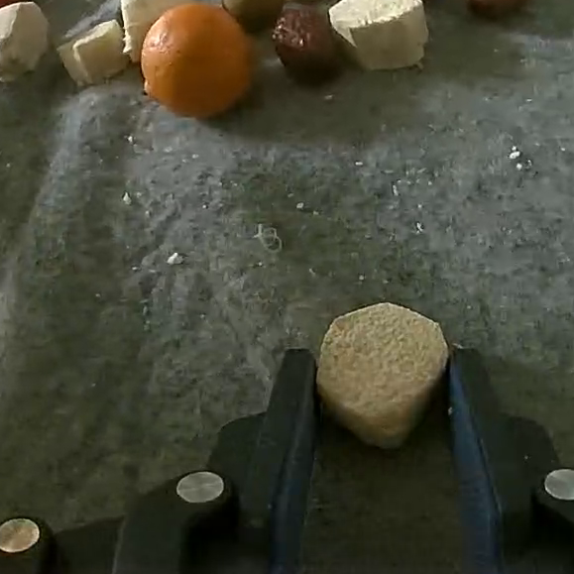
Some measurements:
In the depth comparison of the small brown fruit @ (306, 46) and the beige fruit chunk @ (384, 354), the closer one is the beige fruit chunk.
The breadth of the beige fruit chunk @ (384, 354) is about 24 mm.
